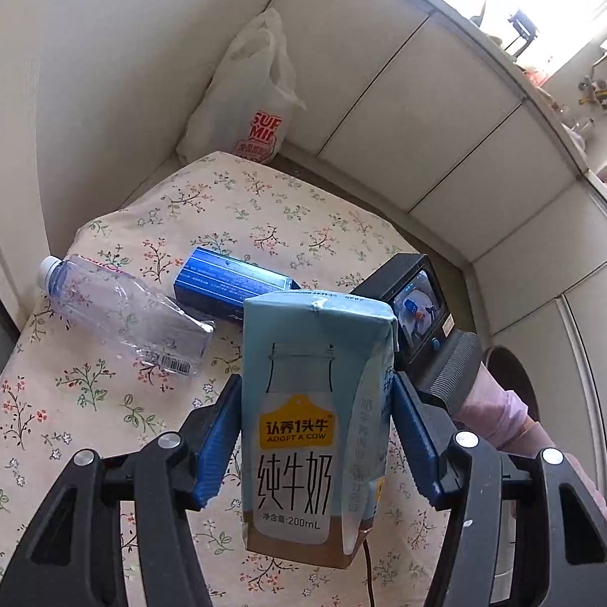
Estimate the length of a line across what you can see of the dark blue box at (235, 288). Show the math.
True span ≈ 6.0 cm
Edge pixels: (226, 318), (245, 262)
Span in pixels = √((245 − 226)² + (318 − 262)²) = 59 px
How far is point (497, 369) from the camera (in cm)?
60.9
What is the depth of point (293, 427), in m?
0.094
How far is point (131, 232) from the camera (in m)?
0.299
